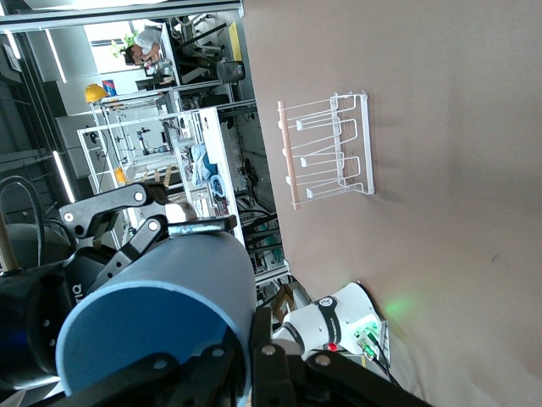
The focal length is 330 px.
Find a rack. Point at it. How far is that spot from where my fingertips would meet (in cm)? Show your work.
Where the fingertips would meet: pixel (251, 324), depth ≈ 16.4 cm
Rack: pixel (330, 170), depth ≈ 95.2 cm
Ahead = object depth − fingertip depth = 95.2 − 16.4 = 78.8 cm
Right of the fingertips ≈ 17.8 cm
Down from the fingertips ≈ -16.1 cm
Straight-line distance = √(ahead² + right² + down²) = √(78.8² + 17.8² + (-16.1)²) = 82.4 cm
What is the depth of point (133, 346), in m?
0.162
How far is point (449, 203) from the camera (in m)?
0.576
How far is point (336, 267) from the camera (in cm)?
109.9
